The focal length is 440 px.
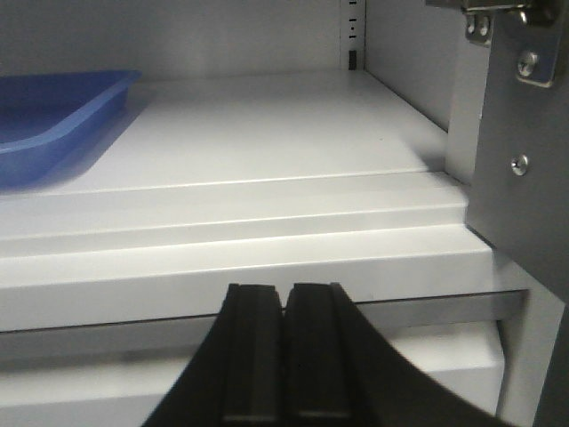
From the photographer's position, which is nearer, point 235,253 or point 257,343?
point 257,343

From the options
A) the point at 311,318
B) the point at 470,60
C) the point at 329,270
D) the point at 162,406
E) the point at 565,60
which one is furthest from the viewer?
the point at 470,60

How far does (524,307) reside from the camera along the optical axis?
195mm

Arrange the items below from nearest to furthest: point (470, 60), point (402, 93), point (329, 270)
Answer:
1. point (329, 270)
2. point (470, 60)
3. point (402, 93)

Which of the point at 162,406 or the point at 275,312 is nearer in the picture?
the point at 162,406

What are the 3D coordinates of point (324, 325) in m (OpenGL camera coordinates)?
(0.009, -0.027, -0.093)

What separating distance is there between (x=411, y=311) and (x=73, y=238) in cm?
15.9

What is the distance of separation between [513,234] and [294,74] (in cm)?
45.2

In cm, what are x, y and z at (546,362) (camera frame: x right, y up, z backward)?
(11.8, -7.4, -19.9)

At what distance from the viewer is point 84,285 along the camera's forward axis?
7.31 inches

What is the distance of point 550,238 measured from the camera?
0.15 meters

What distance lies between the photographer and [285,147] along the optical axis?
30.9 centimetres

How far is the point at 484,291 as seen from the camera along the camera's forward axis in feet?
0.63

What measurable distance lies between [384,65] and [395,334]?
34.2cm

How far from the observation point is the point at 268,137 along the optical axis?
0.33 meters

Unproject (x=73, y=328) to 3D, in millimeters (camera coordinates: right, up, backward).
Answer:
(-92, -57, -195)

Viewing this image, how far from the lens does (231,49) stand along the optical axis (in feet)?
1.89

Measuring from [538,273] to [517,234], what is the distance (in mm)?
16

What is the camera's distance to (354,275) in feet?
0.60

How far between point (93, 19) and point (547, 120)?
1.817 feet

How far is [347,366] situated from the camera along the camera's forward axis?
81 millimetres

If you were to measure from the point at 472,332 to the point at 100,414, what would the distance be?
0.18 m

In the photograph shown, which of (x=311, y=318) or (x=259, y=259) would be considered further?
(x=259, y=259)
